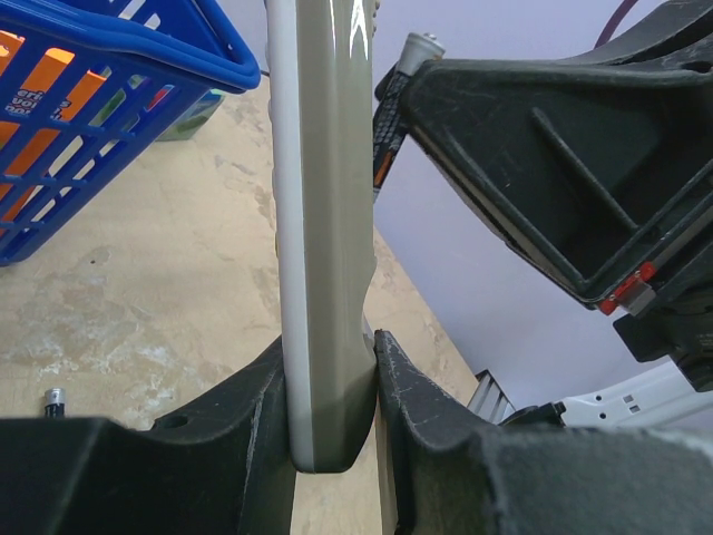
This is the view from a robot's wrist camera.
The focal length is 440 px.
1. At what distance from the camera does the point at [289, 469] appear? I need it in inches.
4.2 inches
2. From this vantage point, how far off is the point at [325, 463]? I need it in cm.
9.9 centimetres
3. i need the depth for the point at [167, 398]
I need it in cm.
30.9 centimetres
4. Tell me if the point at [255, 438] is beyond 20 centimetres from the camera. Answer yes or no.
No
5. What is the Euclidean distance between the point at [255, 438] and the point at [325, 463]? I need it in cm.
3.0 centimetres
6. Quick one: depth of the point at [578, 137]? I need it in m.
0.115 metres
